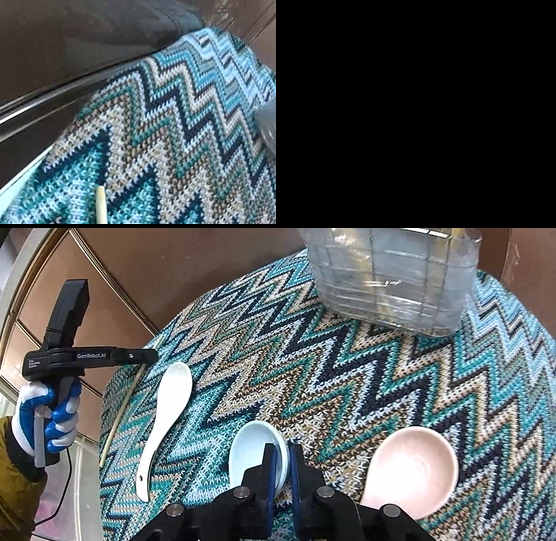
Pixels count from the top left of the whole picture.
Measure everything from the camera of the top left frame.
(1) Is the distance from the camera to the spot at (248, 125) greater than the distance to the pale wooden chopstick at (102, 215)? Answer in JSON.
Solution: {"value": true}
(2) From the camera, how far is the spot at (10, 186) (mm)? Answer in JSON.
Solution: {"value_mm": 117}
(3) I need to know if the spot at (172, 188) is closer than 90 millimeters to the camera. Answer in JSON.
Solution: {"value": false}
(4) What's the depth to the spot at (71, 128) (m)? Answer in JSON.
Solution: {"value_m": 0.148}
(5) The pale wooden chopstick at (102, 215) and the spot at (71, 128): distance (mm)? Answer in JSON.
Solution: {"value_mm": 59}
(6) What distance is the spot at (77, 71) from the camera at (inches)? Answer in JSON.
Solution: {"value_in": 9.0}
